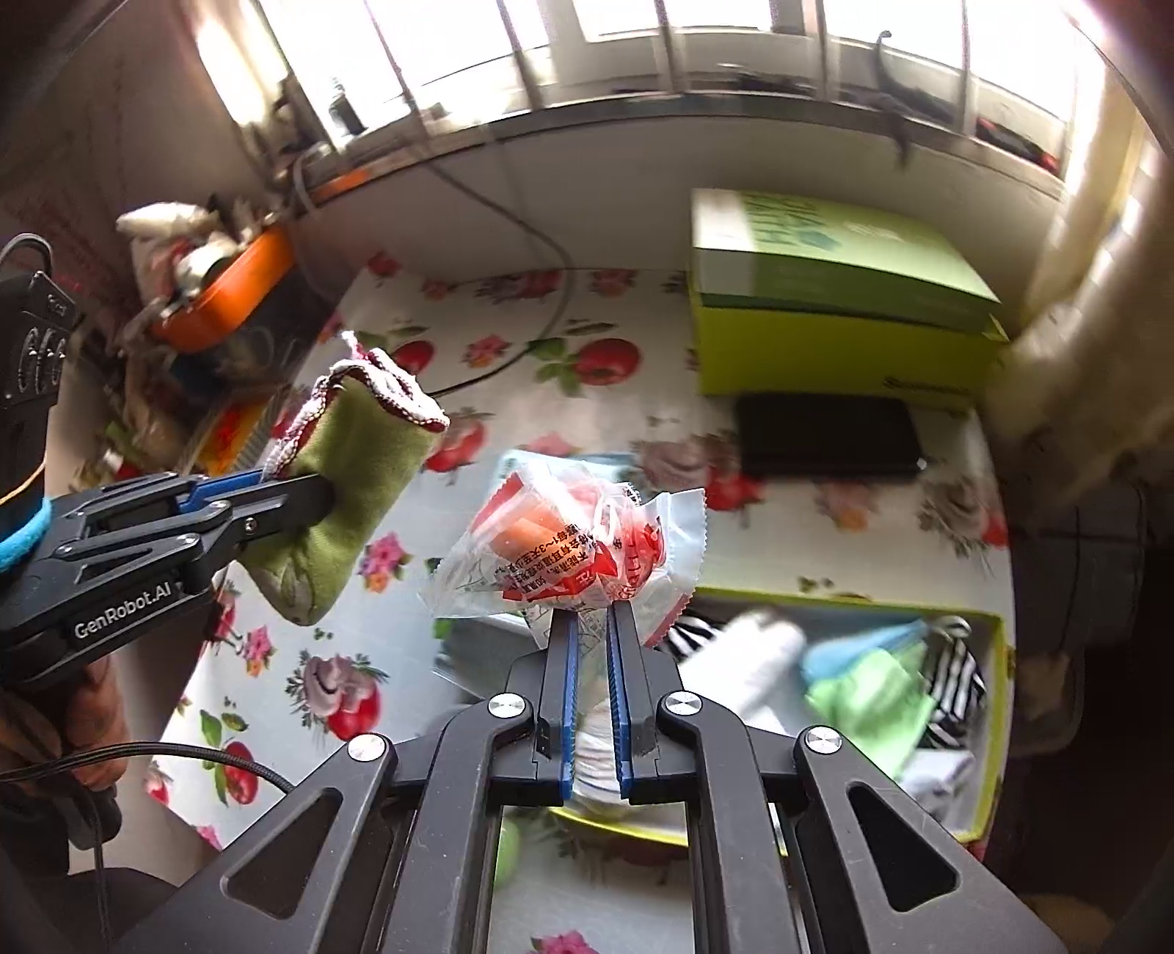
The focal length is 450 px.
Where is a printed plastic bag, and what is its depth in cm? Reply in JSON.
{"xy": [569, 538], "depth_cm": 10.4}
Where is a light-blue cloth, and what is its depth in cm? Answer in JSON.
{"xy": [825, 660], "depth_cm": 23.1}
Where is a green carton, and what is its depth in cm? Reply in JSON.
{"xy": [764, 249], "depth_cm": 24.9}
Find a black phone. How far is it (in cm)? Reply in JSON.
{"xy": [792, 435], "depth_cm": 32.9}
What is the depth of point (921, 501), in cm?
28.4
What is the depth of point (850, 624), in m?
0.240
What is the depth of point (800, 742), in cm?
6.5
